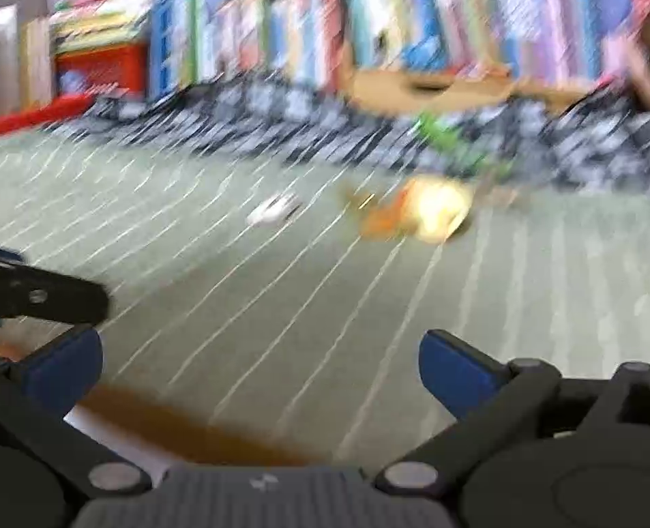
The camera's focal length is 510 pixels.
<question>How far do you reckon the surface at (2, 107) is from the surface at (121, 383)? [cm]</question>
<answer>79.5</answer>
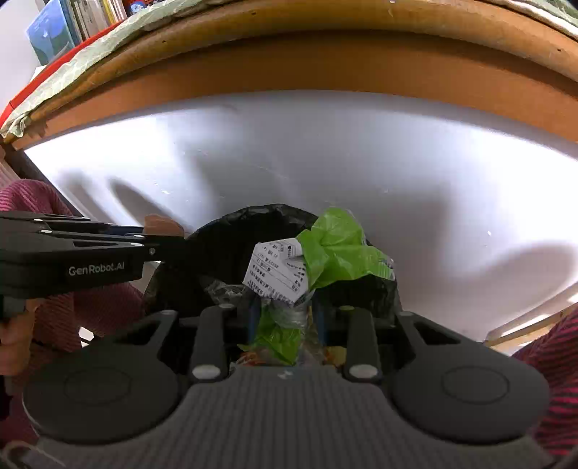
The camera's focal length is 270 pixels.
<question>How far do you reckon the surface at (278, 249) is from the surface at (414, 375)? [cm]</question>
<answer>8.9</answer>
